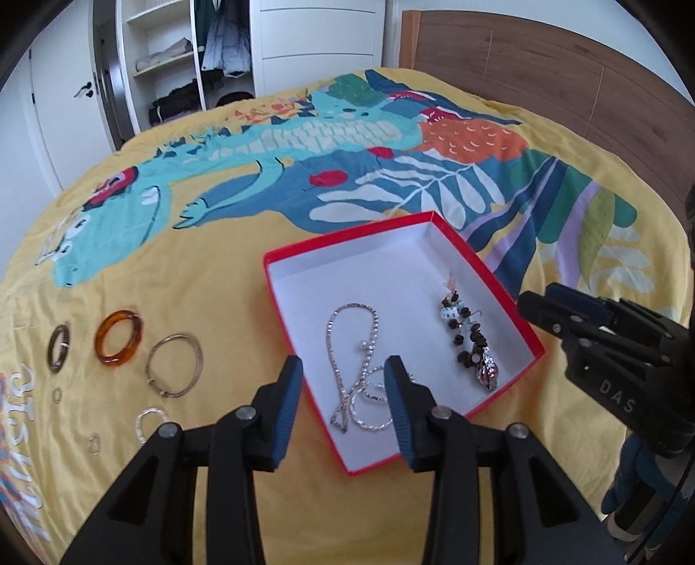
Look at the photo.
1. What distance separates the bed at 174,270 from the camera?
285 millimetres
2. Out of the red box at 439,222 and the surface at 280,118, which one is the farther away?
The surface at 280,118
3. Of the surface at 213,196 and the surface at 230,368, which has the smaller depth?
The surface at 230,368
4. The bed at 174,270 and the red box at 439,222: distance?
329 millimetres
5. How far away from the viewer does the surface at 474,90 sit?
720 millimetres
6. So is the surface at 542,349 further from the camera than 100 millimetres, would you say? Reply YES or NO.
YES
7. Now determine: the surface at 170,433 or the surface at 536,329, which is farther from the camera?
The surface at 536,329
8. Based on this photo, what's the distance between the surface at 474,90 and the surface at 542,349?
1042 millimetres
